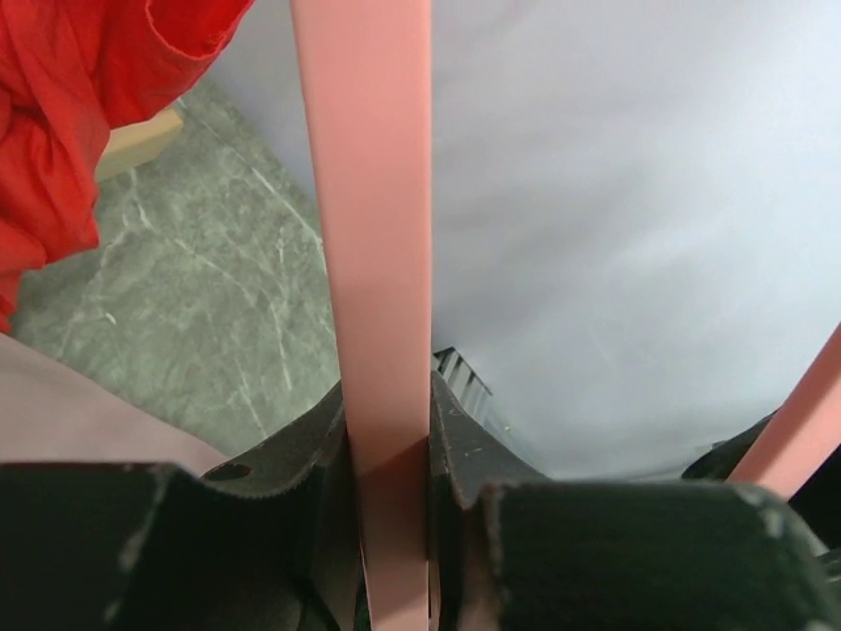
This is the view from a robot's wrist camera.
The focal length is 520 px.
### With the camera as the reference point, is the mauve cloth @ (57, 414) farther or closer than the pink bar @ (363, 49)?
Farther

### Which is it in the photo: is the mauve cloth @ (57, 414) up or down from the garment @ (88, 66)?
Down

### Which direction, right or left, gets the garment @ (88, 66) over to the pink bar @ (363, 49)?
Right

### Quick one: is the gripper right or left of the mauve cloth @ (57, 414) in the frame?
Right

